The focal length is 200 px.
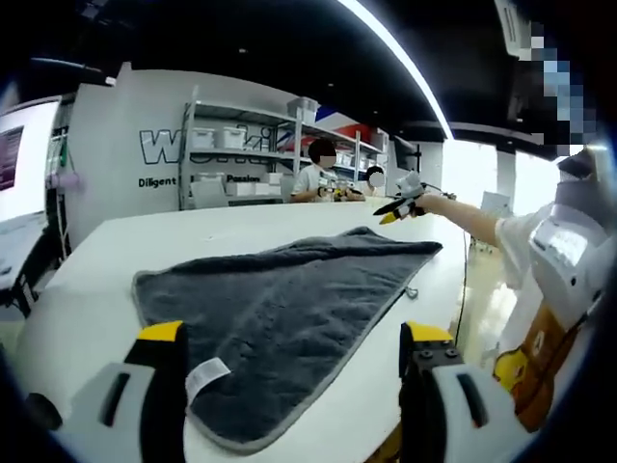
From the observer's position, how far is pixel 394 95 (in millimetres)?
3231

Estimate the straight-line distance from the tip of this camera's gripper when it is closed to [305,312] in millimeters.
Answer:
151

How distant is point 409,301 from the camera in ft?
1.004

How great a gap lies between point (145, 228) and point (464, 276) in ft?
3.610

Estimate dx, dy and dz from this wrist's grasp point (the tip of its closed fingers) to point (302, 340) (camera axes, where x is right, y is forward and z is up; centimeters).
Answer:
(0.1, 8.5, -7.1)

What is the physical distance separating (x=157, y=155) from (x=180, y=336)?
266.4 centimetres

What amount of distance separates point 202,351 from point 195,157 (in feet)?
8.432

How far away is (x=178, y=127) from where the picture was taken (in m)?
1.970

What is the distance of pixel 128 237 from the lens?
0.521m

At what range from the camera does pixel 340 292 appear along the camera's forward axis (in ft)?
1.048

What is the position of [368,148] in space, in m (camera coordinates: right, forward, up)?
(1.477, 4.186, 1.937)

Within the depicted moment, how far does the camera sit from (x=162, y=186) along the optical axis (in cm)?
200.7

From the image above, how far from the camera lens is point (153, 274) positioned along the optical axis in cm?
29.8

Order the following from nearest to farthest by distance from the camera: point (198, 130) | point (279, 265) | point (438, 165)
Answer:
point (279, 265)
point (198, 130)
point (438, 165)

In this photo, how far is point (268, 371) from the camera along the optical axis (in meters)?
0.159

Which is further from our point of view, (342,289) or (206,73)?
(206,73)

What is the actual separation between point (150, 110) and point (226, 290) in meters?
2.743

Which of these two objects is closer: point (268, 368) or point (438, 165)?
point (268, 368)

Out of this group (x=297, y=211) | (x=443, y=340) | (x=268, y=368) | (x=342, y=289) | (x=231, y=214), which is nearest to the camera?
(x=443, y=340)

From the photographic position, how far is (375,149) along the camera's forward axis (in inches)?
172.13

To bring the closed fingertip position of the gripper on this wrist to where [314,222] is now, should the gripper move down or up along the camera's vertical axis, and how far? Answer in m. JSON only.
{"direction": "up", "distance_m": 0.098}

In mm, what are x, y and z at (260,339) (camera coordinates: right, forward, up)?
(-48, 202, -118)

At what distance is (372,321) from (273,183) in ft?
8.846

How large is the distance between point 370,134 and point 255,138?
3354 mm

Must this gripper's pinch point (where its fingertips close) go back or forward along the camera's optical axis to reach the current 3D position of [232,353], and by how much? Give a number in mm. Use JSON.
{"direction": "forward", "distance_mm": 48}

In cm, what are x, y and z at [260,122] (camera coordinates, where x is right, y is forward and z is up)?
(-66.4, 276.0, 169.5)

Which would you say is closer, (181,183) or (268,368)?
(268,368)
